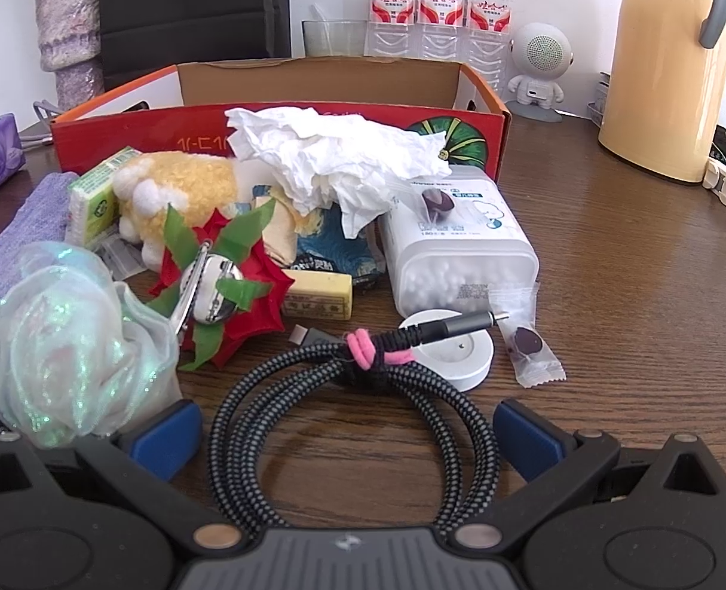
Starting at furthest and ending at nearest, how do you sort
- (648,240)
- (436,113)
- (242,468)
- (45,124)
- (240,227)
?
(45,124), (648,240), (436,113), (240,227), (242,468)

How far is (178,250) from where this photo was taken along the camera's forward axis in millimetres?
167

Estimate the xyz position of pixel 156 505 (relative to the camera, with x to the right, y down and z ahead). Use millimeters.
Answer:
(-33, 34, 60)

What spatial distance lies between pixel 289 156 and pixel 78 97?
56.6 cm

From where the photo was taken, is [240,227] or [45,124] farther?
[45,124]

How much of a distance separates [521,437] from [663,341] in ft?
0.446

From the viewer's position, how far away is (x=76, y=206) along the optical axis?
210mm

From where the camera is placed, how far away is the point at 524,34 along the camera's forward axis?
0.465 meters

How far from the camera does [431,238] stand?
7.07 inches

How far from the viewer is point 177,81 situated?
0.442 meters

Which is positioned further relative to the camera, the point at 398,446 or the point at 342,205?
the point at 342,205

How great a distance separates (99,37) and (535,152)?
1.991ft

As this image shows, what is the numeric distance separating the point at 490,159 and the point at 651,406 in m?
0.168

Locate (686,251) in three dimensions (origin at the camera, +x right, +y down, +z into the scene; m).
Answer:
(0.242, -0.033, 0.266)

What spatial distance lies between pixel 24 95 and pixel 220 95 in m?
0.528

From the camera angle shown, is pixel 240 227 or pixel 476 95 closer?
pixel 240 227

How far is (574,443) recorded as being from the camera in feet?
0.291

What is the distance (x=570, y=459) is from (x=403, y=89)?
0.441 metres

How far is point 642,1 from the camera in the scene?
31.8cm

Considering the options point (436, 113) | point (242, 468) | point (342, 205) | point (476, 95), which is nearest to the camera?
point (242, 468)

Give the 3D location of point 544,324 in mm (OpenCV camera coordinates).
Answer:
(87, 14, 199)

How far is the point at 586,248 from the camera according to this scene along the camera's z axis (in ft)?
0.844

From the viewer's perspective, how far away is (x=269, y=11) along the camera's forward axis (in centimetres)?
44.6
